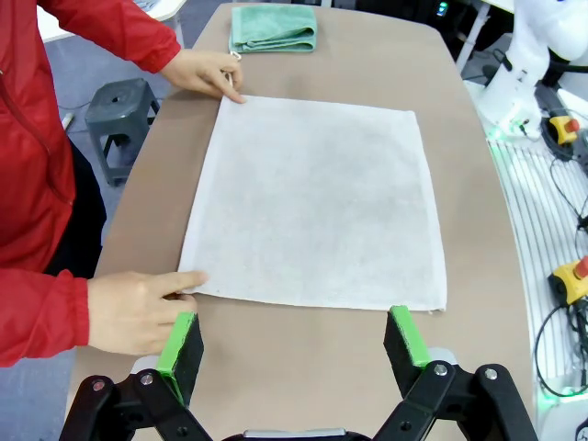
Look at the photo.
Operator: Suppose the stool located at (117, 115) gets flicked horizontally so it leaves the picture as soon as possible. Does it go left or right?
A: right
B: left
Robot: B: left
Operator: Does dragging the stool located at (117, 115) leftward take it away from the middle of the image?
A: yes
B: no
Robot: A: yes
